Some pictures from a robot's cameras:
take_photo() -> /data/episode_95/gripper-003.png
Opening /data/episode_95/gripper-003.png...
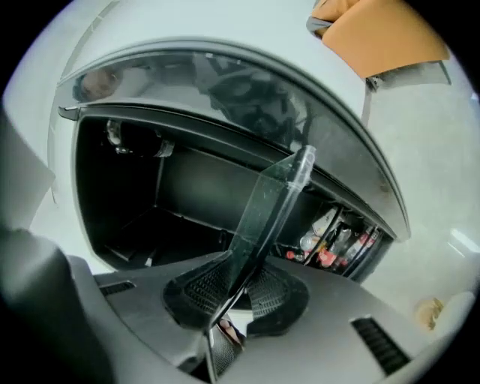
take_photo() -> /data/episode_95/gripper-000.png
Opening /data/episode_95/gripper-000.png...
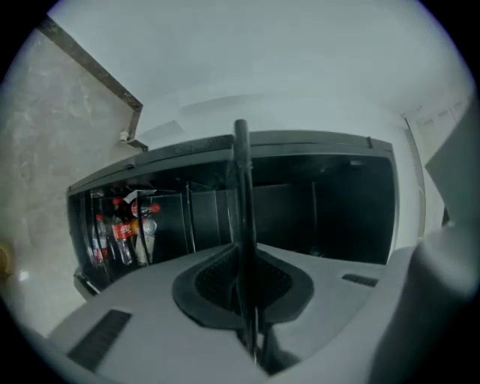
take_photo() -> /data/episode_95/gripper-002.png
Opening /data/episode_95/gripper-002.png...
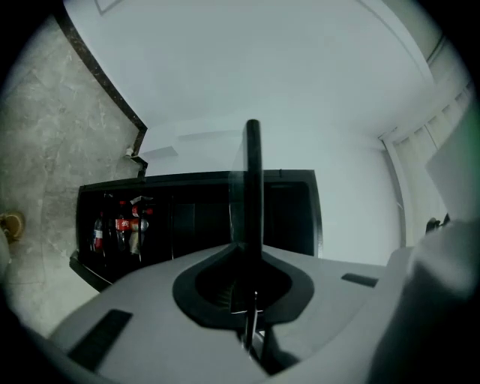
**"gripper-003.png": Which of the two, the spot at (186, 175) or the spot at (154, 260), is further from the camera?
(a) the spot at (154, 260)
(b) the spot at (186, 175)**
(b) the spot at (186, 175)

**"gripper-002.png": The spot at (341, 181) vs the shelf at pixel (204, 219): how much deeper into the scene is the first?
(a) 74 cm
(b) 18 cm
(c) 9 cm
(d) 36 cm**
(b) 18 cm

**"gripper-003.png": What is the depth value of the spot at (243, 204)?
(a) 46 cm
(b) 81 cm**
(a) 46 cm

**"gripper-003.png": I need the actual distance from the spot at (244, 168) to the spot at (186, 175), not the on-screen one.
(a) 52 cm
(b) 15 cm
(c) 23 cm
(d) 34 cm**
(c) 23 cm

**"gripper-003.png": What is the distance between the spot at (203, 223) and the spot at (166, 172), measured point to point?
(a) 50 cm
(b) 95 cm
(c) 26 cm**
(c) 26 cm

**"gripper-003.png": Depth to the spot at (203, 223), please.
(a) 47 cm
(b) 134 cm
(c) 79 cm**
(a) 47 cm

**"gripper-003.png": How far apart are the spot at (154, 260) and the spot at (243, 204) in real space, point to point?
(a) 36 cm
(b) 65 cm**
(a) 36 cm

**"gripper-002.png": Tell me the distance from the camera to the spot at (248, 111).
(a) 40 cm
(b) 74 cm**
(b) 74 cm

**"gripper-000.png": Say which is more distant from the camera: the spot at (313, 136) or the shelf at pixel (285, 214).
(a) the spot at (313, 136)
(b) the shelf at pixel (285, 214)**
(b) the shelf at pixel (285, 214)

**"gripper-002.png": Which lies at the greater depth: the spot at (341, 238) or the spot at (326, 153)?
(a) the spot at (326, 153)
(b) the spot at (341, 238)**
(a) the spot at (326, 153)

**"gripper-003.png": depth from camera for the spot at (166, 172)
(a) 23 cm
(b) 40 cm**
(b) 40 cm

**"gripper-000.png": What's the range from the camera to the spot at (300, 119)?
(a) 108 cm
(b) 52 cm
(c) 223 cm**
(b) 52 cm

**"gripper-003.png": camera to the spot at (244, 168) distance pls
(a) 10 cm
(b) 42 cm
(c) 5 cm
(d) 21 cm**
(b) 42 cm

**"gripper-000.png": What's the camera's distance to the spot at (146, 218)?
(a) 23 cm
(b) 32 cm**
(b) 32 cm

